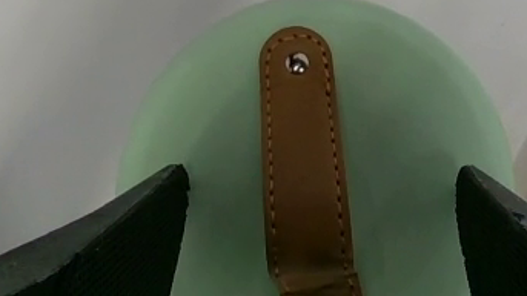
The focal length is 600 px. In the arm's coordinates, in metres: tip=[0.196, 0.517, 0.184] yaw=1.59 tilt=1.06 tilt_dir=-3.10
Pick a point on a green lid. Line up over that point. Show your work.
Green lid: pixel (410, 282)
Spot straight below the gripper: (319, 178)
Error right in the picture: about 0.024 m
Error up in the picture: about -0.027 m
Picture right, in the arm's axes = (cos(yaw), sin(yaw)) = (cos(1.59), sin(1.59)) = (-0.019, 1.000)
Picture up, in the arm's axes = (-sin(yaw), cos(yaw)) = (-1.000, -0.019)
Move = error right * picture right + error up * picture up = 0.024 * (-0.019, 1.000) + (-0.027) * (-1.000, -0.019) = (0.027, 0.025) m
New position = tip + move = (0.196, 0.517) + (0.027, 0.025) = (0.223, 0.542) m
Distance to move = sqrt(0.027^2 + 0.025^2) = 0.037 m
Already lined up (within 0.02 m)? 0.037 >= 0.02, so no
